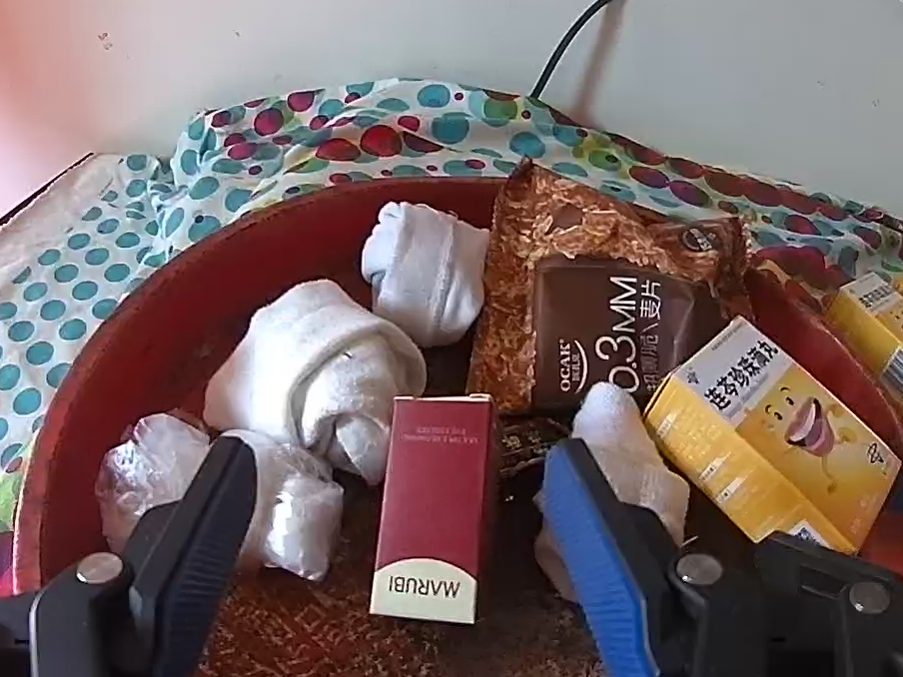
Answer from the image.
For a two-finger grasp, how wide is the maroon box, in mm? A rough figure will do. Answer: 29
